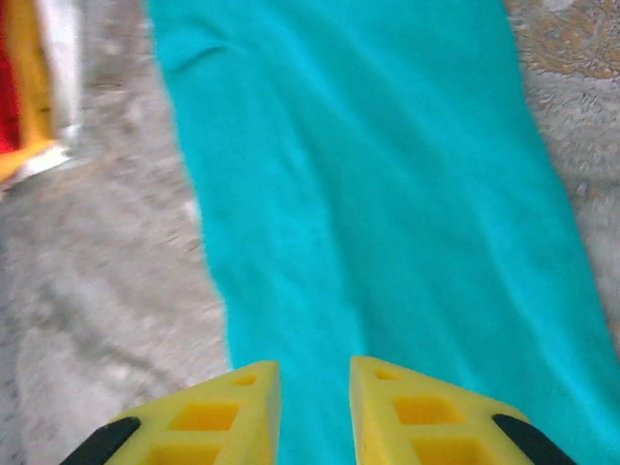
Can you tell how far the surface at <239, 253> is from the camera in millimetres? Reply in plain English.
The surface at <239, 253> sits about 232 mm away.

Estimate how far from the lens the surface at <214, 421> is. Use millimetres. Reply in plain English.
Maybe 73 mm.

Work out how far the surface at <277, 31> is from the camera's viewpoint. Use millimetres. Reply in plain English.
I'd say 205 mm.

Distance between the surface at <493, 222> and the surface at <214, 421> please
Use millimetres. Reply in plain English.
Approximately 125 mm.

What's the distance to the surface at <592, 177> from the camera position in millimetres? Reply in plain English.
131 mm.

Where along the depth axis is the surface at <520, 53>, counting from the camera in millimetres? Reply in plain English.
141 mm from the camera.

